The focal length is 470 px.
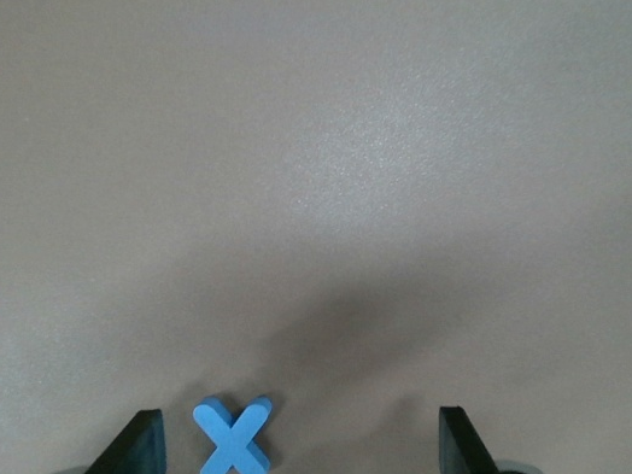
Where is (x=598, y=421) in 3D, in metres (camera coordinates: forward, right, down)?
(0.176, 0.111, 0.072)

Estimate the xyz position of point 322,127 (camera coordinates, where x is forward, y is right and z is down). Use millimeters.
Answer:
(182, 3, -42)

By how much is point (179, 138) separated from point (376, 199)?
0.266 feet

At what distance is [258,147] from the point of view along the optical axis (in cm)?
18.3

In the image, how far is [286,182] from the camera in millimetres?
183

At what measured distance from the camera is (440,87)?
179mm

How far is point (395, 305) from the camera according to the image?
0.181 meters

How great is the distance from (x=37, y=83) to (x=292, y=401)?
0.161m

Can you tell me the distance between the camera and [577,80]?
0.175 metres

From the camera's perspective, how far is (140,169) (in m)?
0.186

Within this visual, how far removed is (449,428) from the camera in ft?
0.430

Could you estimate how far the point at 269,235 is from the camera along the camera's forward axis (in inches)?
7.23

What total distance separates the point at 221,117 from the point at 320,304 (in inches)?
3.25

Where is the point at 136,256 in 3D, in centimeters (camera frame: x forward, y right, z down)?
(18.7, -7.1, 0.8)

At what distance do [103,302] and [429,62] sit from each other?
6.27 inches

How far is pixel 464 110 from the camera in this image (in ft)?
0.584

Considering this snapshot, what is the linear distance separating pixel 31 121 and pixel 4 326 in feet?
0.272

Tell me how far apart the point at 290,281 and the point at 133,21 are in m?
0.119
